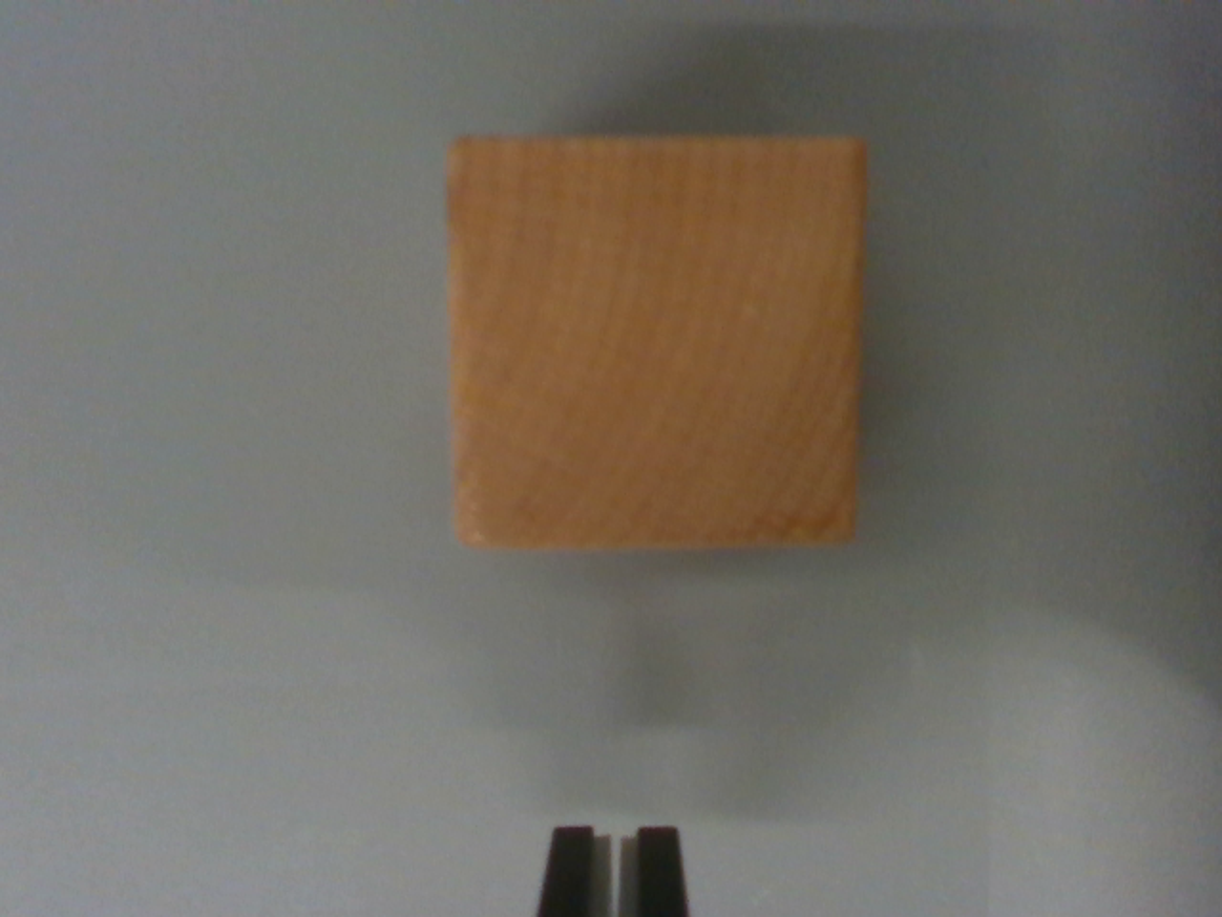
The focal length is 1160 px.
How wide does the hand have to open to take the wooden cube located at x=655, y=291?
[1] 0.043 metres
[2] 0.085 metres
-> 1
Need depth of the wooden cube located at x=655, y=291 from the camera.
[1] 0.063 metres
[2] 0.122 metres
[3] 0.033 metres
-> 2
